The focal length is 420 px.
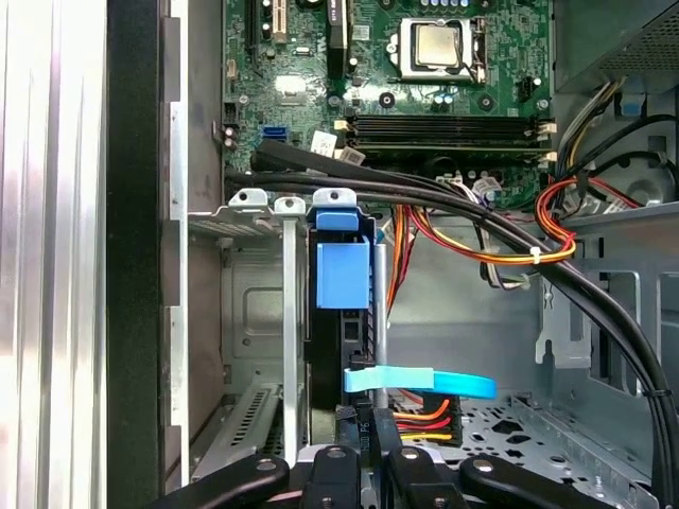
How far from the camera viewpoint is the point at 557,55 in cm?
32.3

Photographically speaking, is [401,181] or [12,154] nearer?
[401,181]

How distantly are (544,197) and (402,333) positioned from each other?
0.142m

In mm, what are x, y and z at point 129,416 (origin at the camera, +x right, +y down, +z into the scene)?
(-74, 56, 147)

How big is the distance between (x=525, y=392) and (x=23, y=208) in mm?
413

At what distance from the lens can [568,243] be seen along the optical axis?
0.785ft

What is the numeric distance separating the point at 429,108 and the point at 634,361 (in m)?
0.211

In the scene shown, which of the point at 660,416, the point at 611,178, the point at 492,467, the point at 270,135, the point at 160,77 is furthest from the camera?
the point at 611,178

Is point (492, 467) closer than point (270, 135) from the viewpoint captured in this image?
Yes

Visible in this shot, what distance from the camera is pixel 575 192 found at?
30.4cm

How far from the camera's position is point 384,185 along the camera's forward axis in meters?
0.241

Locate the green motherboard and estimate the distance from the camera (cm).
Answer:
(446, 85), 31.4 cm

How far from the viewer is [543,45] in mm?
319

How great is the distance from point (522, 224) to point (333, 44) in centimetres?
18.5

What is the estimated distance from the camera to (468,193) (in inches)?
10.70

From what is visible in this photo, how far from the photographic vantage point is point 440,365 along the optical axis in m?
0.327

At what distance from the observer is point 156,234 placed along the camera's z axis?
0.149 metres

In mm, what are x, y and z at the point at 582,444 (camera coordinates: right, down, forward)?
(137, 104, 234)
